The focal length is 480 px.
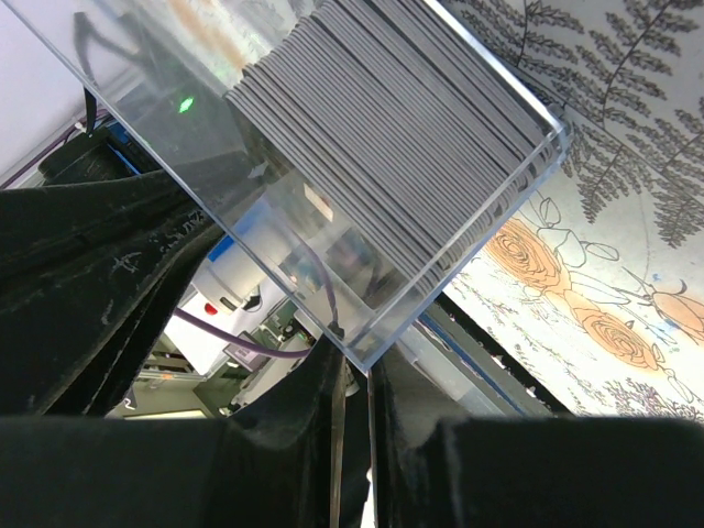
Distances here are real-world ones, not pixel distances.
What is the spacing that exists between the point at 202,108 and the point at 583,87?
2.73 inches

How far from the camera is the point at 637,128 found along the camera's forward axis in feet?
0.268

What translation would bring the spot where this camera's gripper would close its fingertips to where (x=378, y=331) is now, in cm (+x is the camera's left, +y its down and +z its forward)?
(-0.3, -0.8, -6.3)

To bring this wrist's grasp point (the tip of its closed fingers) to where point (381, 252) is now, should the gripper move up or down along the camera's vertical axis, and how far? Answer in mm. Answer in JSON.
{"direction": "up", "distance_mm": 22}

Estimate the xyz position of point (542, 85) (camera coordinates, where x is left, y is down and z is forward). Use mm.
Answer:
(-37, -35, 92)

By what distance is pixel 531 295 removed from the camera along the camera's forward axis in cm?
17.5

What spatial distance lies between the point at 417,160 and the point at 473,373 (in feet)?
1.024

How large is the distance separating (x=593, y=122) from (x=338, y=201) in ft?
0.165

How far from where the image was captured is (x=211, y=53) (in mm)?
91

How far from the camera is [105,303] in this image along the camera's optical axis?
0.088 m

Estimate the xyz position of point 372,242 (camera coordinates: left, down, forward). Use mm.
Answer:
(-4, -4, 86)

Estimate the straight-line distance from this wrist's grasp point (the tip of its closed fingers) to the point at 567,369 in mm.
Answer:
111

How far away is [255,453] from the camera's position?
34mm

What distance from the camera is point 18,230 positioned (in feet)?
0.275

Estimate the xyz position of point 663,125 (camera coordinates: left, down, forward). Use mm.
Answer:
(-51, -23, 77)

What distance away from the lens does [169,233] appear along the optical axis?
10.4cm

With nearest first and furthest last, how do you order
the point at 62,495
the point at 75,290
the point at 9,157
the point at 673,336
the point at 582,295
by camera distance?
the point at 62,495
the point at 75,290
the point at 673,336
the point at 582,295
the point at 9,157

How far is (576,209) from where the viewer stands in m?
0.113

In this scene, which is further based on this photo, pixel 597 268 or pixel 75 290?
pixel 597 268

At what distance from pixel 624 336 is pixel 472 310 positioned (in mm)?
114

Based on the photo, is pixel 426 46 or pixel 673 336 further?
pixel 673 336

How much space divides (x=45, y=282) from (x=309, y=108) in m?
0.058

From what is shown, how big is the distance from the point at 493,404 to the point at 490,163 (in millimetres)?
358

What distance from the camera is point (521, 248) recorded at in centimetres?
15.2

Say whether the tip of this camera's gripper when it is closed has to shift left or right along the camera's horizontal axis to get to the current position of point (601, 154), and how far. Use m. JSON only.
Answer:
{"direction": "right", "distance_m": 0.047}

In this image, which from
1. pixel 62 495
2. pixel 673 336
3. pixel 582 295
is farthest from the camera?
pixel 582 295
